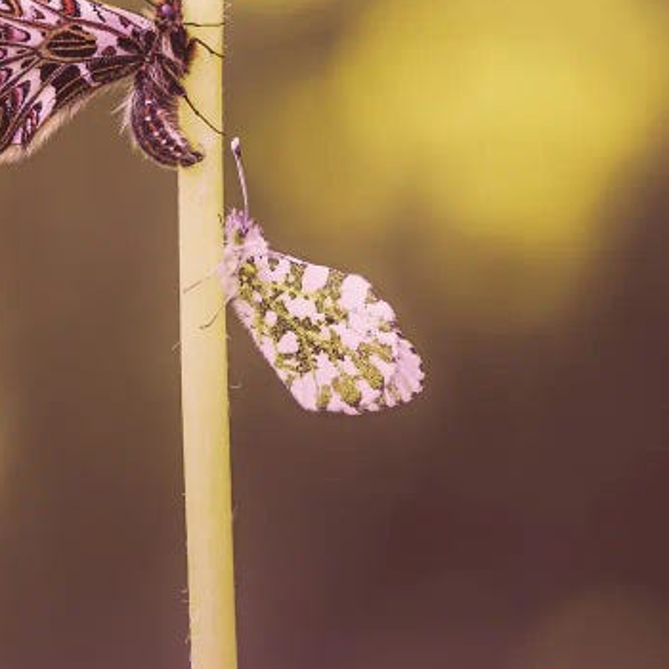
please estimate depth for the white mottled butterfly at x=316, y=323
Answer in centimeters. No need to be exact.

That's 18 cm.

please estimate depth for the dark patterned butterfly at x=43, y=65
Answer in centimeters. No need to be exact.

That's 18 cm.

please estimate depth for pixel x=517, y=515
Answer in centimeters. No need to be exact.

That's 23 cm.

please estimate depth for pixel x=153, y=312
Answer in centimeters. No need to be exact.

That's 23 cm.

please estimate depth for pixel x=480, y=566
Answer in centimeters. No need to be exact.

That's 23 cm.

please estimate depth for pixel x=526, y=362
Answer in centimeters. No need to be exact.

That's 23 cm.

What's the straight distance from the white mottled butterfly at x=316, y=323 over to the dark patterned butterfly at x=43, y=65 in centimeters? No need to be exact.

Best guess: 3 cm.

